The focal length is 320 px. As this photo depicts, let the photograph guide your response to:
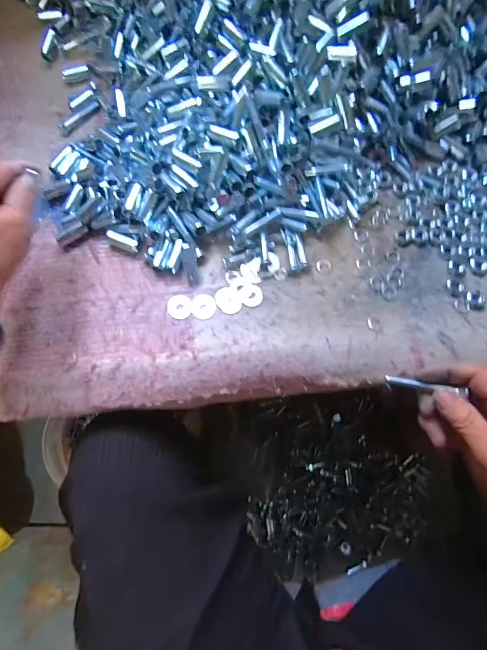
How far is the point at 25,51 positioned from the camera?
41.0cm

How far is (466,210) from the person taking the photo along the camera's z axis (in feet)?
1.138

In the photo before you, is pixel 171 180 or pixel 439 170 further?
pixel 439 170

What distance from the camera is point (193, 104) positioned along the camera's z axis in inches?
13.65

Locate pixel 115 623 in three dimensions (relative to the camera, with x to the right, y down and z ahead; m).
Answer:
(-0.109, 0.253, 0.274)

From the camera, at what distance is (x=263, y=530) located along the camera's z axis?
25.94 inches

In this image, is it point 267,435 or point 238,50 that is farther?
point 267,435

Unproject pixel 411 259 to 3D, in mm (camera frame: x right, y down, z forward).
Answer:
(174, -69, 336)

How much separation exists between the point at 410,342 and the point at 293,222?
16.4cm

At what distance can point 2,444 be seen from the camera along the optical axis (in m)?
0.662

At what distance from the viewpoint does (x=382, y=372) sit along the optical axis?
0.291 meters

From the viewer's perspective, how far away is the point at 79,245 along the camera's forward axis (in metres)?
0.341

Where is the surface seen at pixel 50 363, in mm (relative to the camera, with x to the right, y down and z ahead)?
(-179, 36, 300)

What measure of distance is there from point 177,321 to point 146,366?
53mm

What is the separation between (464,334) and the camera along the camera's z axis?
30.2cm

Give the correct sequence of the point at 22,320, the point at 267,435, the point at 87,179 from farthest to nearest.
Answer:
the point at 267,435
the point at 87,179
the point at 22,320

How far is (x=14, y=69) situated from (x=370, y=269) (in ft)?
1.636

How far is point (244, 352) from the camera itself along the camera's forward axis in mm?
291

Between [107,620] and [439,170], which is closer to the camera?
[107,620]

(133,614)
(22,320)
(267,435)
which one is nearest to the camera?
(133,614)

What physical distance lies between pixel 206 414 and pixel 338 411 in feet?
0.928

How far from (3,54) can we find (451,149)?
55.9 cm

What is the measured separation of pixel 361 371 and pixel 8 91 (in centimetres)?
53.0
